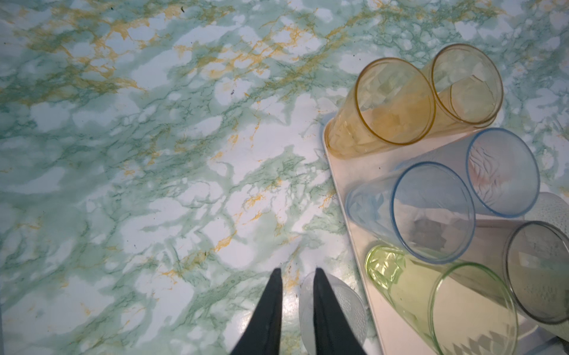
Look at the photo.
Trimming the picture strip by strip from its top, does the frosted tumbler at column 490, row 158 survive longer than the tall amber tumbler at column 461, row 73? Yes.
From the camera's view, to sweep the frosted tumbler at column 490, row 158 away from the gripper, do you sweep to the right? Yes.
